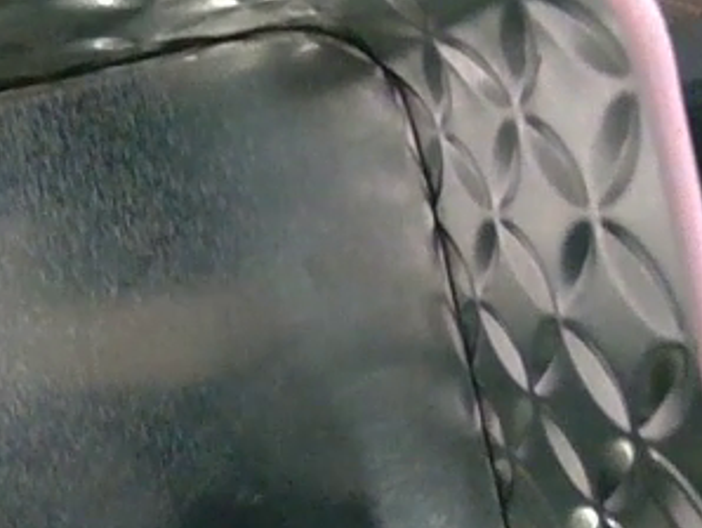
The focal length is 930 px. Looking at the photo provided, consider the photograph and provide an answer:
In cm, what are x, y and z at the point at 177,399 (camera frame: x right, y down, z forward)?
(-1.9, 1.5, 9.8)

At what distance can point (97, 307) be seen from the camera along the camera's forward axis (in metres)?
0.095

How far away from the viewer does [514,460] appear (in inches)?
3.82

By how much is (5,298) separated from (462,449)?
0.053m

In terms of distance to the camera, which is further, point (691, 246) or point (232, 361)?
point (232, 361)

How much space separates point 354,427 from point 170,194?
0.033 metres

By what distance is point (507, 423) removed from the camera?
9.7 cm

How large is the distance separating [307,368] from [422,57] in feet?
0.117

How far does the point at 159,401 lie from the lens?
97 millimetres

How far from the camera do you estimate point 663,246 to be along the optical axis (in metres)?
0.060

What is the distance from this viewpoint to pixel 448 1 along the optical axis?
72mm

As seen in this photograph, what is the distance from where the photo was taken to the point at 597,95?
6.2 centimetres

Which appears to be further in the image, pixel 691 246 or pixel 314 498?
pixel 314 498

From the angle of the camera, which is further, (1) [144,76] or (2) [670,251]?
(1) [144,76]

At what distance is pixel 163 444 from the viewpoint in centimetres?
9.7

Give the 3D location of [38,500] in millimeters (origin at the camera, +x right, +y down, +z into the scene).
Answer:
(-33, 25, 94)

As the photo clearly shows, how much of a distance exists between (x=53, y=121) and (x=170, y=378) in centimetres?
2.9

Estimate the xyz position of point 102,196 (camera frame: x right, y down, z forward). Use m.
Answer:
(-0.026, -0.007, 0.094)

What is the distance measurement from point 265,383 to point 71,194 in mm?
29

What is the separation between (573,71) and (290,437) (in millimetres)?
54

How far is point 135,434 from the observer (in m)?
0.096
